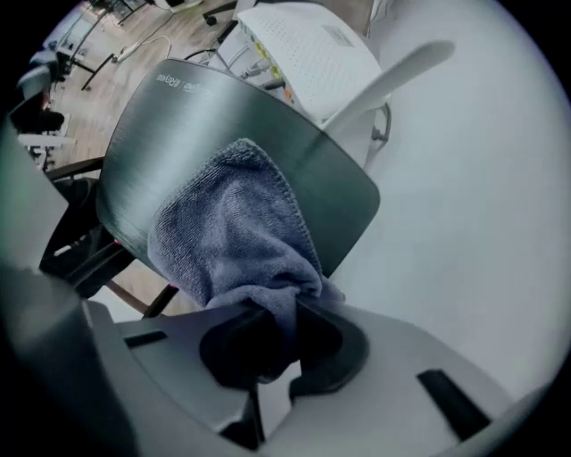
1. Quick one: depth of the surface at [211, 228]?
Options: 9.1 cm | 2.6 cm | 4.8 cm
9.1 cm
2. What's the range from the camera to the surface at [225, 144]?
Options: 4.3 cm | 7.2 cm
7.2 cm
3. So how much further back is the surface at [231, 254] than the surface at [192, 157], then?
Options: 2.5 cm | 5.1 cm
2.5 cm
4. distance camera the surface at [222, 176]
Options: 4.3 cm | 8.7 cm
8.7 cm
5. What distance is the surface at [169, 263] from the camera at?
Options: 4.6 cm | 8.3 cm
8.3 cm
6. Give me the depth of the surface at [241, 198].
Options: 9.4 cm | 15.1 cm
9.4 cm
